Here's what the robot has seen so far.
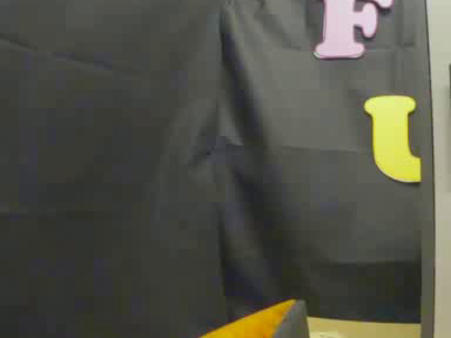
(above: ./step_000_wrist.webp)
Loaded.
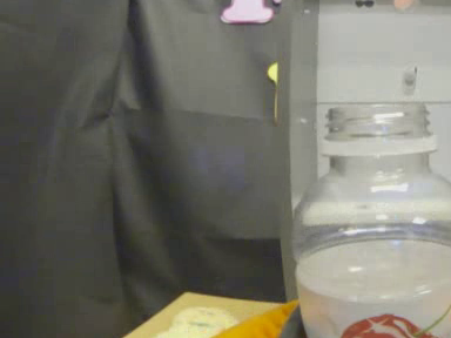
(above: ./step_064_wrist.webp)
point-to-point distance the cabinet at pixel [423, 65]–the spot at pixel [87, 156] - 965 mm
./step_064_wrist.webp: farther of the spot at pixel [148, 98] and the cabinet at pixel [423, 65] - the spot at pixel [148, 98]
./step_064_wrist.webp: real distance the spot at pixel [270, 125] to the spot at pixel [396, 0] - 567 mm
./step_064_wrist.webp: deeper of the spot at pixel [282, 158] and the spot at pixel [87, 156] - the spot at pixel [87, 156]
